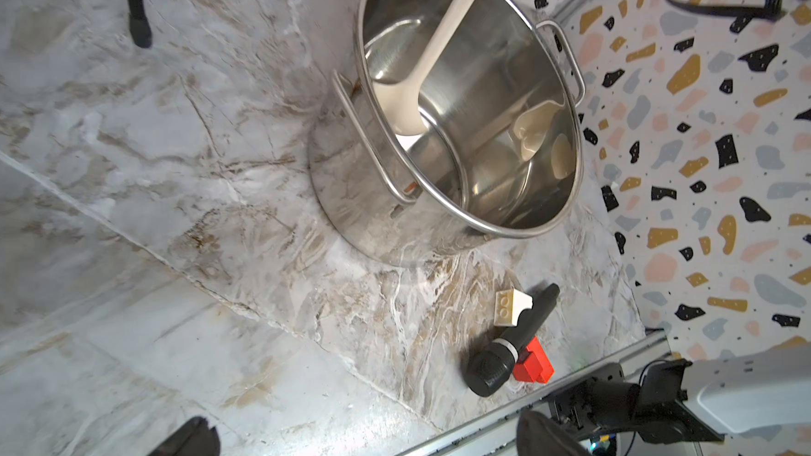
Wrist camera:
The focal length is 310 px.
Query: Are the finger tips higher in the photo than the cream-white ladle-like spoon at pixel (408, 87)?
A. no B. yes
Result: A
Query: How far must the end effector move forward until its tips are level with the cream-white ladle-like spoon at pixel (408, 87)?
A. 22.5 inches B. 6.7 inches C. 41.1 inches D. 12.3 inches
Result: D
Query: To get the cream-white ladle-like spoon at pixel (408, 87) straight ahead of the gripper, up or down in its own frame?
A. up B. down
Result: A
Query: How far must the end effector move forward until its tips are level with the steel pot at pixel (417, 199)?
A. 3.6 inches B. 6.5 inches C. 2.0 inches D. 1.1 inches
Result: B
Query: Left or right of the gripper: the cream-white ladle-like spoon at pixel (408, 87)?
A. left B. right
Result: B
